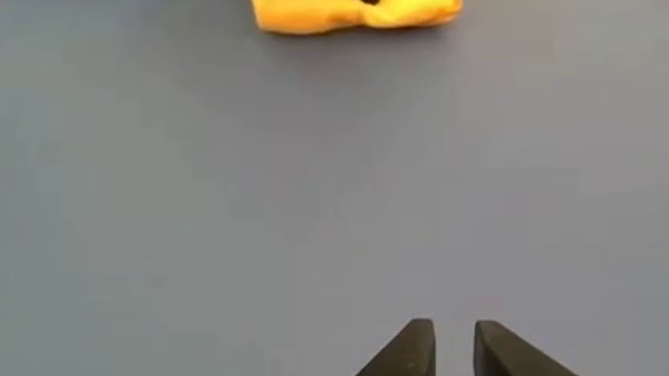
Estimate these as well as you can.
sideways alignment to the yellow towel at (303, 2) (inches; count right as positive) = -3.3
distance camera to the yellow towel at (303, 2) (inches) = 15.7
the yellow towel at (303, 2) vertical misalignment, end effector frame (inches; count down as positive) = -3.7
